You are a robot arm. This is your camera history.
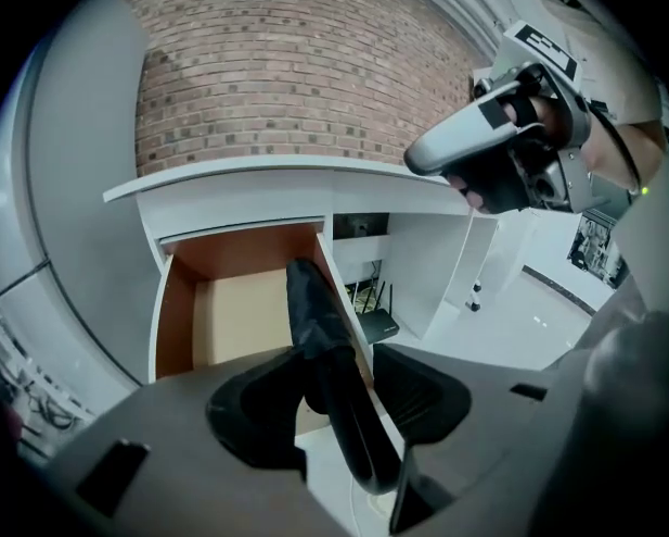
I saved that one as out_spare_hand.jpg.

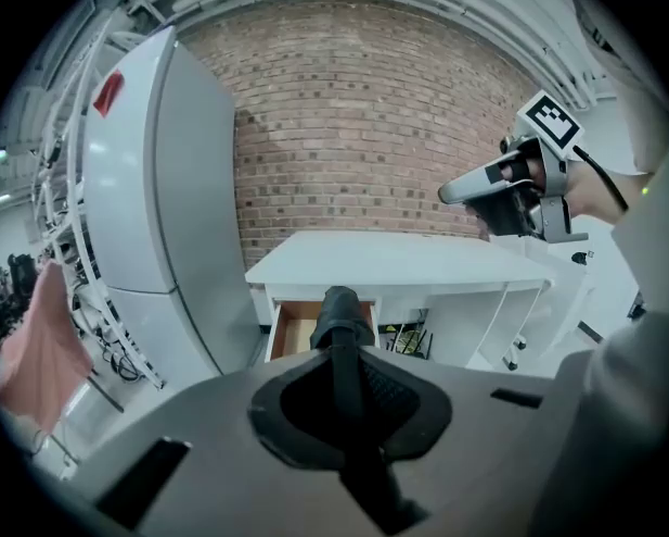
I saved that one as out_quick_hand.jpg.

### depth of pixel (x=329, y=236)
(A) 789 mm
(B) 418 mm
A

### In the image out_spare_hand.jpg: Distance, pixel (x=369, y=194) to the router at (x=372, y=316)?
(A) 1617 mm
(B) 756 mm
B

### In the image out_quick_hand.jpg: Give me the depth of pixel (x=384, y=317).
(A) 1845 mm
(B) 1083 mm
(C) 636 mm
B

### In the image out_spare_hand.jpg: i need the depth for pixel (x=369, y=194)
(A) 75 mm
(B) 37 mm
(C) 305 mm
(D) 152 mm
C

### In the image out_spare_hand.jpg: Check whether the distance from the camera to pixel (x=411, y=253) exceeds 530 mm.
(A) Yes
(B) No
A

